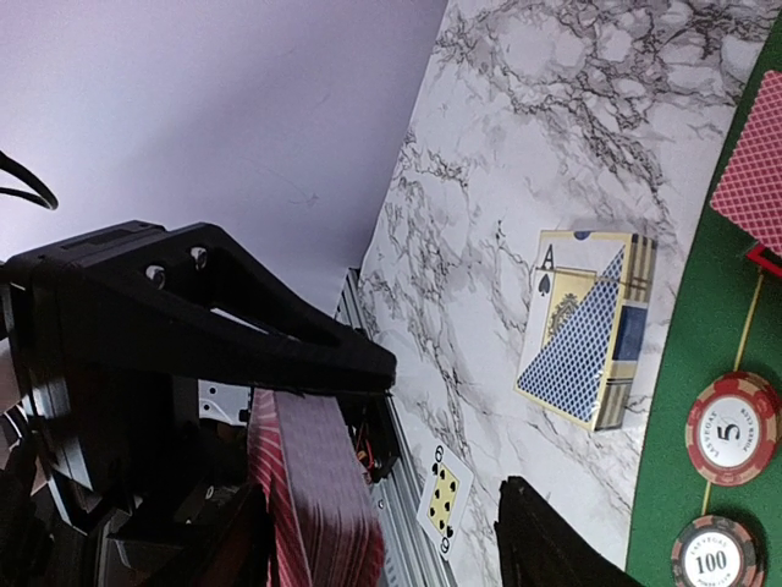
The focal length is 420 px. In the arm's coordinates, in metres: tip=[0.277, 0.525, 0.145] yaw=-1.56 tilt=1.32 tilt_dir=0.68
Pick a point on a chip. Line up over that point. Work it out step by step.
Chip: at (731, 433)
Going straight down, the gripper lands at: (670, 456)
Error right in the image ≈ 0.035 m
Error up in the image ≈ 0.006 m
Image right, in the arm's axes = (cos(yaw), sin(yaw)) = (cos(-1.56), sin(-1.56)) = (0.011, -1.000)
Image up, in the arm's axes = (-sin(yaw), cos(yaw)) = (1.000, 0.011)
Move = error right × image right + error up × image up = 0.035 × (0.011, -1.000) + 0.006 × (1.000, 0.011) = (0.006, -0.035) m
Target = tip + move = (0.277, 0.525) + (0.006, -0.035) = (0.283, 0.490) m
Distance to move = √(0.006² + (-0.035)²) = 0.036 m
Lined up to begin with (within 0.02 m)? 0.036 ≥ 0.02, so no
